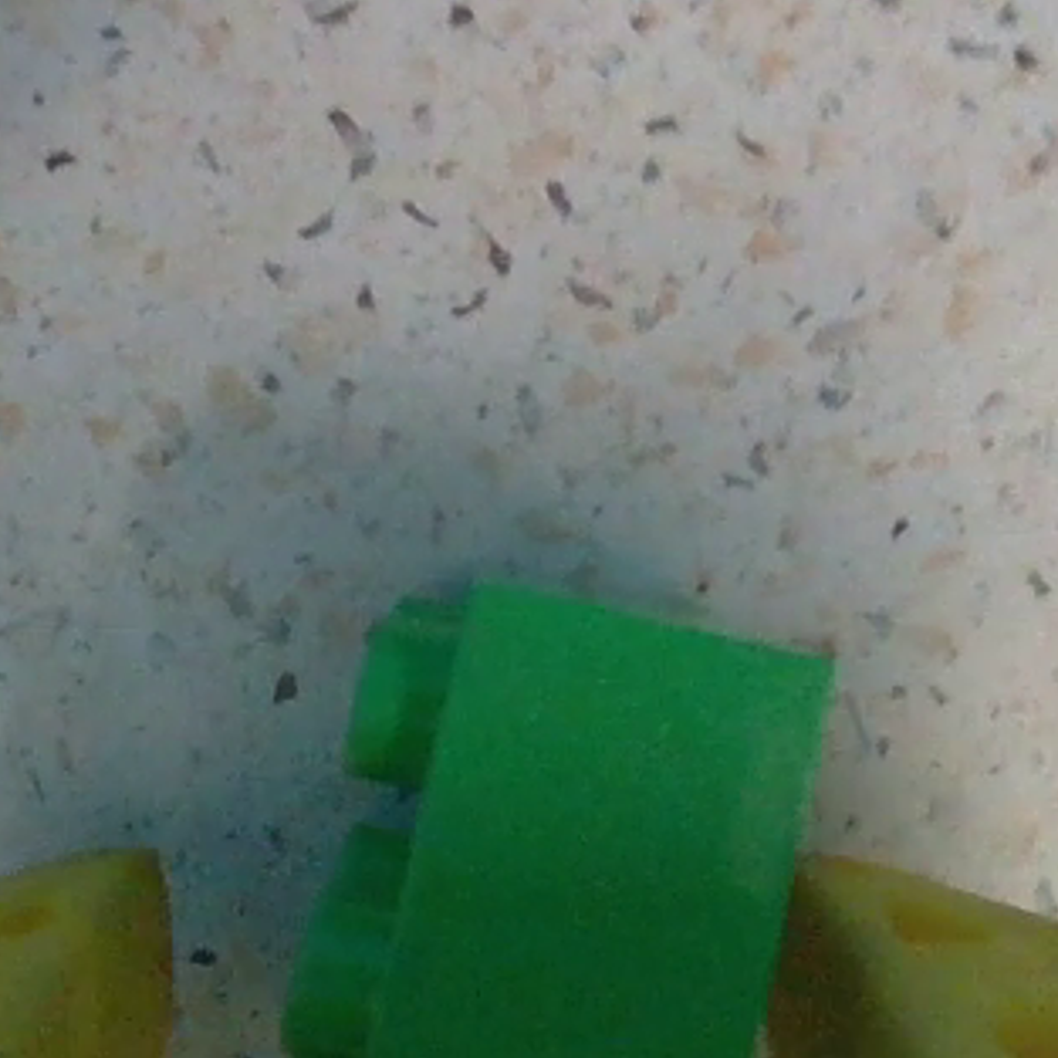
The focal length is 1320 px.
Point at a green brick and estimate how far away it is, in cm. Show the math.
Pixel: (562, 917)
Edge pixels: (320, 906), (767, 1000)
Apparent size = sqrt((767 - 320)**2 + (1000 - 906)**2) = 457 px
Real size ~ 2.4 cm
Depth = focal length * real size / apparent size = 1320 * 2.4 / 457 = 6.9 cm
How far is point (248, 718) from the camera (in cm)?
9.9
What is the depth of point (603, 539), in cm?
9.8
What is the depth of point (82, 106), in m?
0.102
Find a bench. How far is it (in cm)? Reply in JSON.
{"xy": [714, 140], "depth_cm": 10.0}
